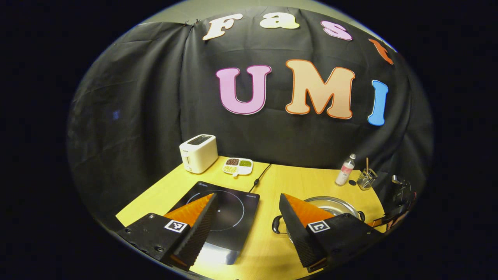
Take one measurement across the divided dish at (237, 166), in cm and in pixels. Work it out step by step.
Real size ~ 15.8 cm
Edge pixels: (223, 167), (253, 167)
Size in pixels = 253 - 223 = 30 px
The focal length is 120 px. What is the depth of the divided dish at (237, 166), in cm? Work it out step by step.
Distance from the camera = focal length * real size / size in pixels = 120 * 15.8 / 30 = 63.2 cm
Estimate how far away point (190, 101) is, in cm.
66.2
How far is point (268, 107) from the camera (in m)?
0.56
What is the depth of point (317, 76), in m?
0.42
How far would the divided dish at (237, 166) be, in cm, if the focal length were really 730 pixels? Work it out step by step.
Distance from the camera = focal length * real size / size in pixels = 730 * 15.8 / 30 = 384.5 cm
